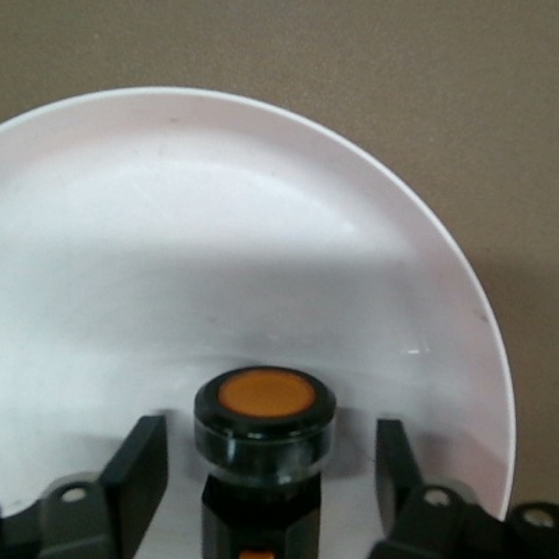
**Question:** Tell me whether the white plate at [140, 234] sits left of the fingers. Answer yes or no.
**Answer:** yes

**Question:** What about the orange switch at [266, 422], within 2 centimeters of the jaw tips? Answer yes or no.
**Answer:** no

